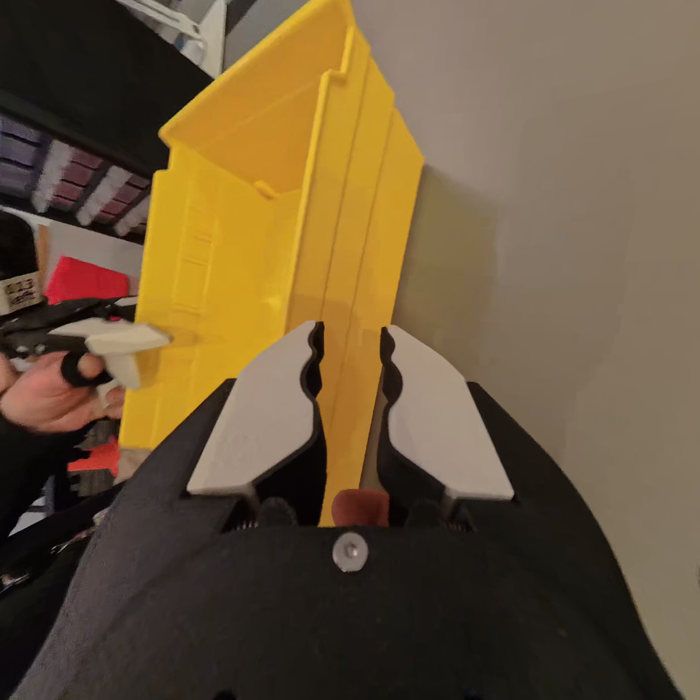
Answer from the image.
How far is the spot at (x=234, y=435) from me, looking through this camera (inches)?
The spot at (x=234, y=435) sits about 3 inches away.
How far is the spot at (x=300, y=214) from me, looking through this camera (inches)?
The spot at (x=300, y=214) sits about 5 inches away.
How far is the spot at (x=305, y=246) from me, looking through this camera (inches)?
The spot at (x=305, y=246) sits about 5 inches away.
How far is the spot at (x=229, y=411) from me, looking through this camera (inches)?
The spot at (x=229, y=411) sits about 3 inches away.
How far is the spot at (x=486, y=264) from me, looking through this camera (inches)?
The spot at (x=486, y=264) sits about 7 inches away.
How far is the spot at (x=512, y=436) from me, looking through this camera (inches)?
The spot at (x=512, y=436) sits about 3 inches away.
